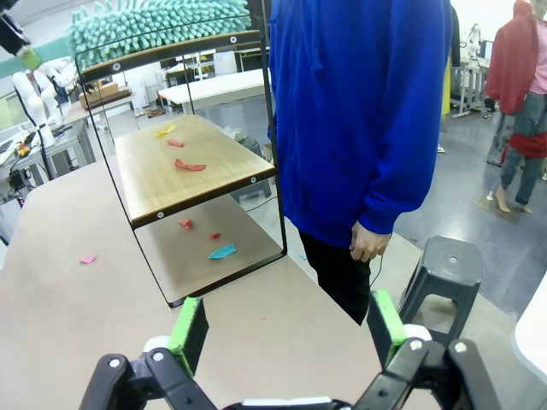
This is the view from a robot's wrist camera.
How far does the dark plastic stool near (445,272) lie from the point of view of this shot? (Unit: centimetres)
Answer:
99.5 centimetres
distance from camera to the point at (116,360)? (Unit: centimetres)
Answer:
9.7 centimetres
nearer the camera? the point at (230,251) or the point at (504,60)
Answer:
The point at (230,251)
Between the point at (67,336) and the point at (118,389), what's closest to the camera?
Answer:
The point at (118,389)
